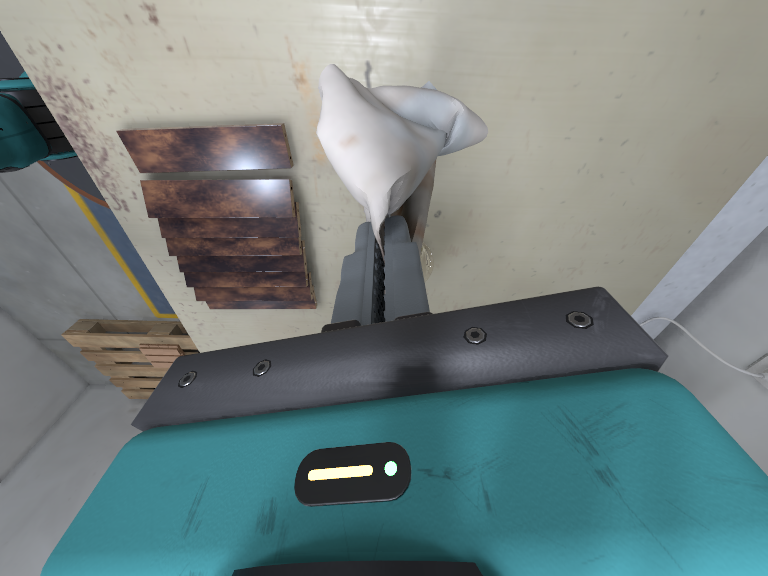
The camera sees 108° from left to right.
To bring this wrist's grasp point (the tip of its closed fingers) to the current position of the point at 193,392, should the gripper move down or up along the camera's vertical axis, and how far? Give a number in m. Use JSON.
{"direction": "down", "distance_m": 0.054}

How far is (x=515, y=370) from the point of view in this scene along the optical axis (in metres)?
0.051

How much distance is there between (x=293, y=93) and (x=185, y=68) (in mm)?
142

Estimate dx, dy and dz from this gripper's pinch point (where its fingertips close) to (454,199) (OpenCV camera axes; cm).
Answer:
(12.4, -12.7, 33.6)

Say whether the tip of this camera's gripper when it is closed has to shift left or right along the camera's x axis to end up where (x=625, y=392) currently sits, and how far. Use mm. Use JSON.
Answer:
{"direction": "right", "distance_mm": 38}

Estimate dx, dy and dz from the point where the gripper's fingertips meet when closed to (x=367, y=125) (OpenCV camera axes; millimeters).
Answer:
(-7, -41, -32)

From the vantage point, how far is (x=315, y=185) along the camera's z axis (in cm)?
47.1

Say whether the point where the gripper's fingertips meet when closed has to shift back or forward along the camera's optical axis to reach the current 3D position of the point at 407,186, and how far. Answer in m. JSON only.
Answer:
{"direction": "back", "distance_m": 0.026}

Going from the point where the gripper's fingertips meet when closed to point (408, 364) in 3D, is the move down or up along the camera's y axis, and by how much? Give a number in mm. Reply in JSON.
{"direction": "down", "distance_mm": 45}

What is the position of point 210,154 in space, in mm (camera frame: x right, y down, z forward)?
(-267, -206, 426)

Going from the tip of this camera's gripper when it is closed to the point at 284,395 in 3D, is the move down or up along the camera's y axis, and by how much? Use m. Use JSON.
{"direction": "down", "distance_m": 0.052}

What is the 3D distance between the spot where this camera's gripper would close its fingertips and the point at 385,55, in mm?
350

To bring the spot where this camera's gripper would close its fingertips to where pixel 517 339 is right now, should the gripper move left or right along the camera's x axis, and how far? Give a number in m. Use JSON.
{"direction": "right", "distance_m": 0.027}

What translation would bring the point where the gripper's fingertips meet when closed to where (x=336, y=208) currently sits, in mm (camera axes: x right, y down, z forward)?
(-86, -114, 347)

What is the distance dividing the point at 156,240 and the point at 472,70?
621mm

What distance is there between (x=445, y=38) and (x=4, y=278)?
2.729 m

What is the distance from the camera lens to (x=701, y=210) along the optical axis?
1.636ft

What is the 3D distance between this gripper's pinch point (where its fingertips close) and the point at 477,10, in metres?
0.379

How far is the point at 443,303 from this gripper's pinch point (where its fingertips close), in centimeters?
51.7

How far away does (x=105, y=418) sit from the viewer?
2.192 meters
